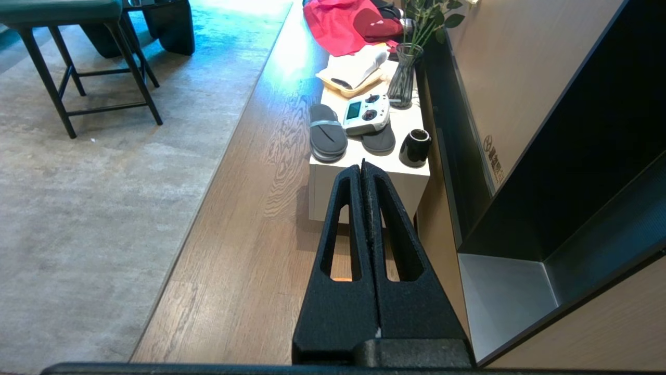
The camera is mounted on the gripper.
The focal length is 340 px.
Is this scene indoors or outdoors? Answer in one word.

Indoors

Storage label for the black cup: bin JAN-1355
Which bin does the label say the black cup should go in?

Bin JAN-1355

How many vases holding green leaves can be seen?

There is one vase holding green leaves.

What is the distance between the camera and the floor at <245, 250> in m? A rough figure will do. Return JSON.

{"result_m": 1.3}

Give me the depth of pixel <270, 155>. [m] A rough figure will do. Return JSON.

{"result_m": 1.6}

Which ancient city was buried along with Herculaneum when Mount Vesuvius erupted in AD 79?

Pompeii

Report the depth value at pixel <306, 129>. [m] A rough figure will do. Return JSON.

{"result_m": 1.8}

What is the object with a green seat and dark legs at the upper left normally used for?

It is normally used for sitting on.

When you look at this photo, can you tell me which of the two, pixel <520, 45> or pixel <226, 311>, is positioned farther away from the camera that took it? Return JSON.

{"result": "pixel <226, 311>"}

